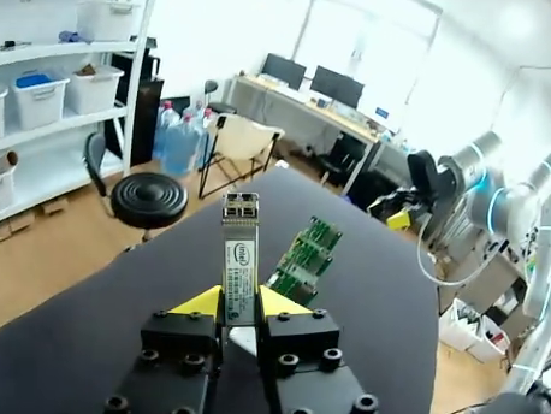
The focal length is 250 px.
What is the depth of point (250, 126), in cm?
156.0
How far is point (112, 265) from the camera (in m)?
0.389
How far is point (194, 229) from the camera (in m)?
0.531
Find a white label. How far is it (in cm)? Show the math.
Pixel: (240, 250)
Edges: (225, 282), (255, 282)
Apparent size = 255 - 225 = 30 px
Real size ≈ 1.5 cm
Distance from the camera = focal length · real size / apparent size = 250 · 1.5 / 30 = 12.5 cm
